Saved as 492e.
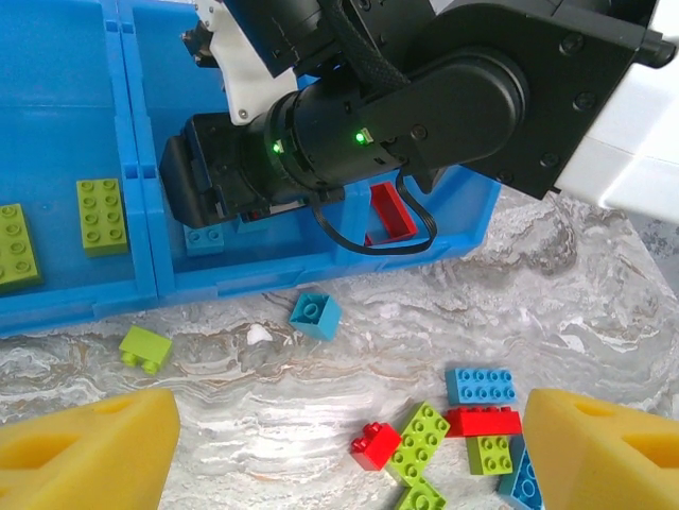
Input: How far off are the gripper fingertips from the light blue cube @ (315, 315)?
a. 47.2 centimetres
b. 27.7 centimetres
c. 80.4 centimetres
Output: b
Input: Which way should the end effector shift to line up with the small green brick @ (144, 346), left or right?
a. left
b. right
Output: a
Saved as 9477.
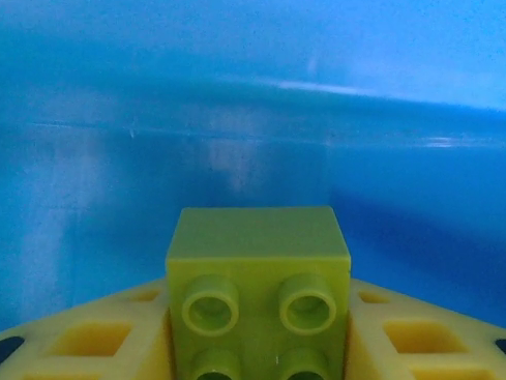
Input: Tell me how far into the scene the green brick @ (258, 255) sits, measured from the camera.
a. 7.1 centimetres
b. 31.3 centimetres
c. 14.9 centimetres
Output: a
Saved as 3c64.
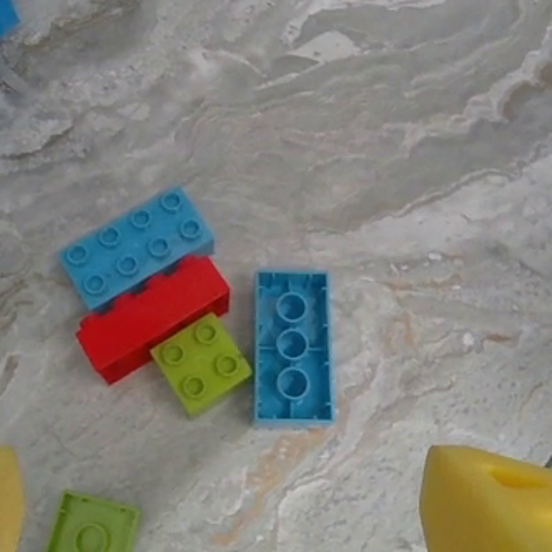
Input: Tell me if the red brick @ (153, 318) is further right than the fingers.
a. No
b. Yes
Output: a
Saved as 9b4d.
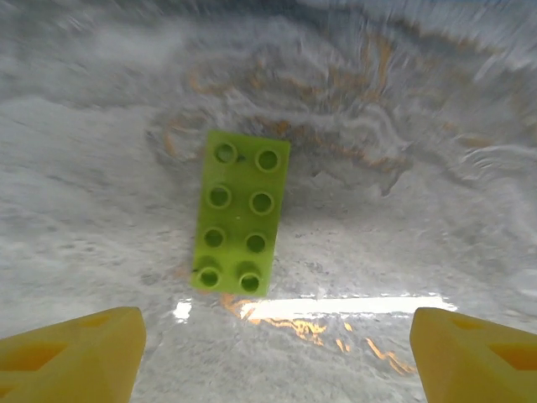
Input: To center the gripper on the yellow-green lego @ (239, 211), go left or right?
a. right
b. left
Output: b
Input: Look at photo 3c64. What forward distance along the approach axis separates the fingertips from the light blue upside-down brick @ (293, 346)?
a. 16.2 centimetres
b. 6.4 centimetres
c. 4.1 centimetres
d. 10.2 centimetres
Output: a
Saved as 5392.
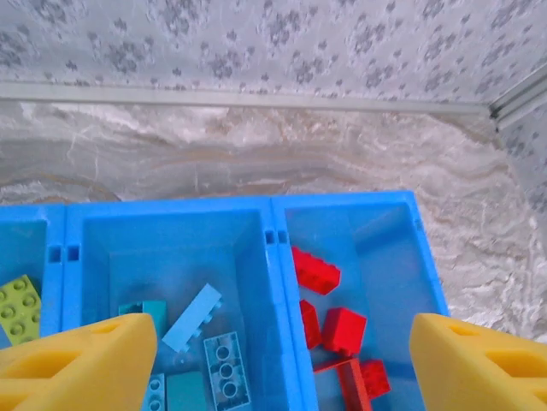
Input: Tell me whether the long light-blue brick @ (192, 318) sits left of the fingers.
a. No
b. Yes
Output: b
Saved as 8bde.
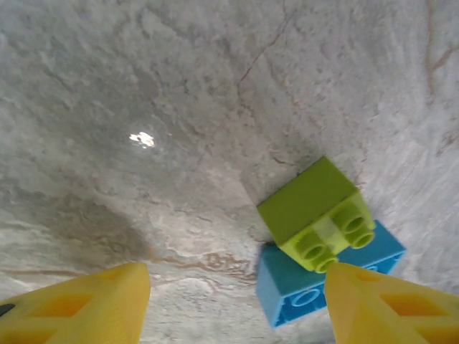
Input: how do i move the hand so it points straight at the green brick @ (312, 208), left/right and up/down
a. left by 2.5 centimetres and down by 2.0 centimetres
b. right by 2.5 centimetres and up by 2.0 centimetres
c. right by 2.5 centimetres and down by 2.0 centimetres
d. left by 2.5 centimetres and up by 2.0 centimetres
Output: b
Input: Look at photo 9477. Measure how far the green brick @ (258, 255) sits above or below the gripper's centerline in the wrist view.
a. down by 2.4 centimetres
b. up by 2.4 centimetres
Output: b
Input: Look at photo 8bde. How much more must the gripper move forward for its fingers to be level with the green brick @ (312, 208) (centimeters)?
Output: 1.2 centimetres
